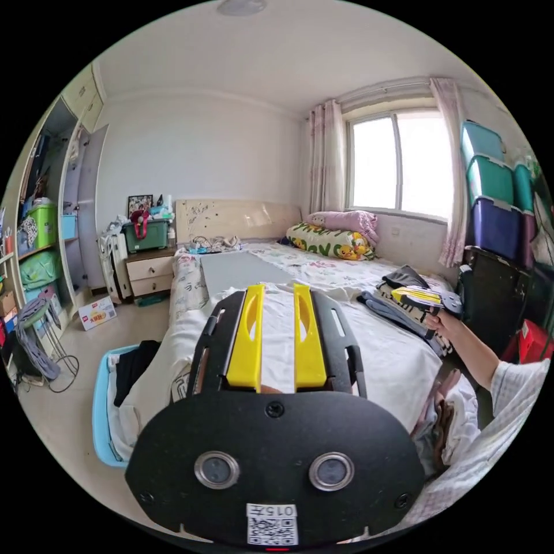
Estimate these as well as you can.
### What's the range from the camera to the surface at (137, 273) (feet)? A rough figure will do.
6 feet

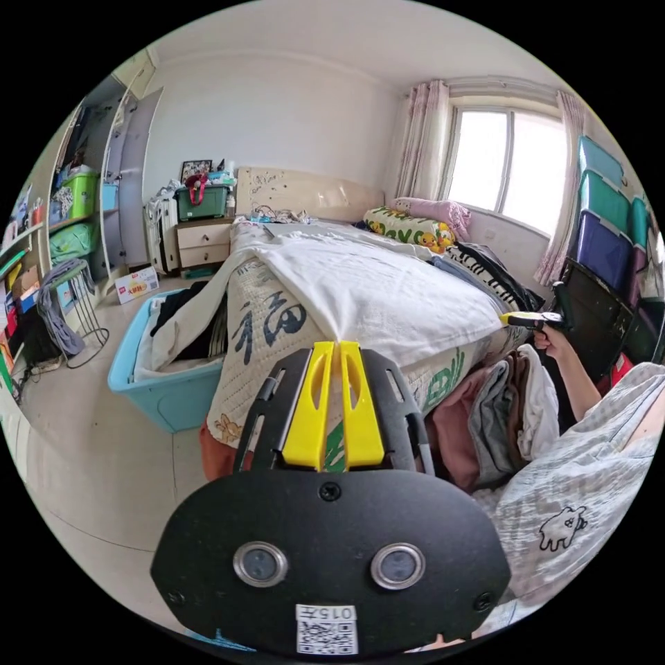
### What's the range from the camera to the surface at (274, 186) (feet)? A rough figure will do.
9 feet

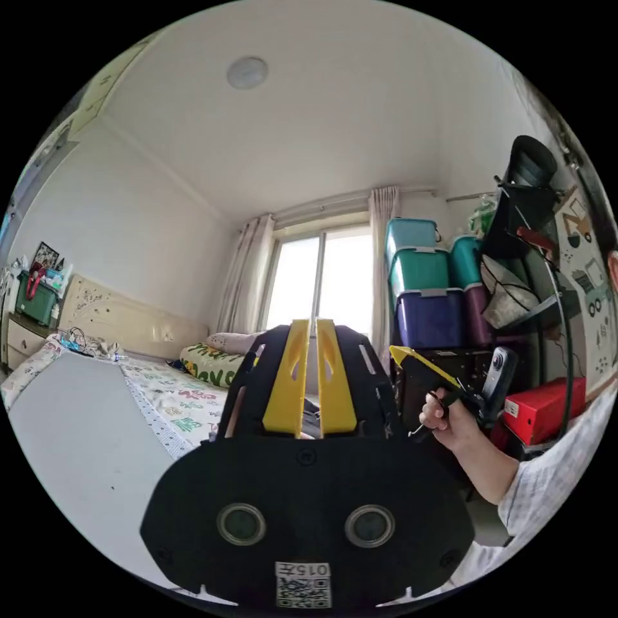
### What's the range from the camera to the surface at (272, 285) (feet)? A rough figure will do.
13 feet

